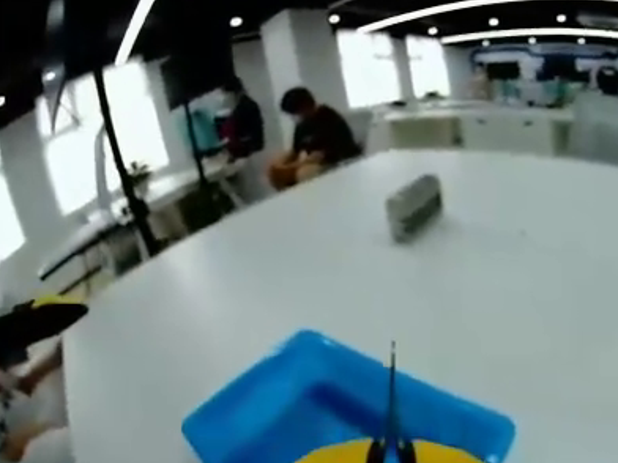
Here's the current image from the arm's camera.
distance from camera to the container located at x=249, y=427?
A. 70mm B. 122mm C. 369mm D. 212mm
D
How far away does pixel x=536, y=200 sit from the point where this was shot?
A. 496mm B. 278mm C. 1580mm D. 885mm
A
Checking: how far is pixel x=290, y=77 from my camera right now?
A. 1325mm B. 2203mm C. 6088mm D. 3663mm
D
